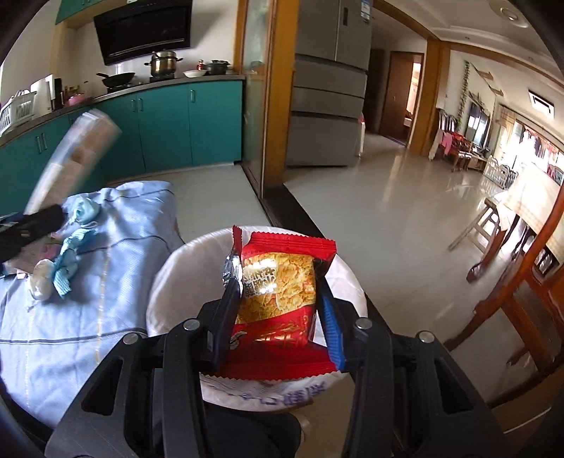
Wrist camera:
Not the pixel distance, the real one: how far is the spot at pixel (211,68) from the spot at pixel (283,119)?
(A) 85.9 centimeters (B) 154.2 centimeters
A
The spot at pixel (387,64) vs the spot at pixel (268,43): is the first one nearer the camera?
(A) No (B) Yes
A
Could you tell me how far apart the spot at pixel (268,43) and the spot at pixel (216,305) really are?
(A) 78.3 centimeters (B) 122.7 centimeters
B
